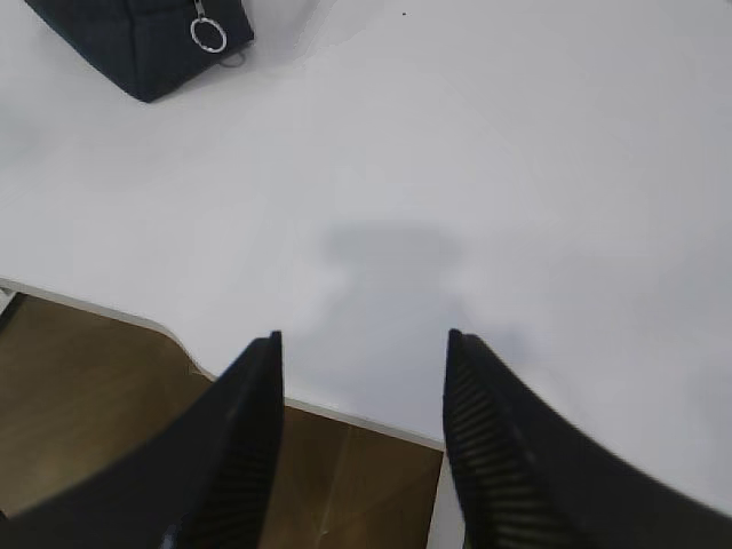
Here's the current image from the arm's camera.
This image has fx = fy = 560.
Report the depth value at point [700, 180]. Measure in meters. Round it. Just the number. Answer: 0.51
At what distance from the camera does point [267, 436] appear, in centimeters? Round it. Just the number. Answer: 10
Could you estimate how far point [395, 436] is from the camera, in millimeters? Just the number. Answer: 376
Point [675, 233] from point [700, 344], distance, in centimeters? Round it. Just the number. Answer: 10
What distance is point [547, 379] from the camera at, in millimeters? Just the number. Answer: 393
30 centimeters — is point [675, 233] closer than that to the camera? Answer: no
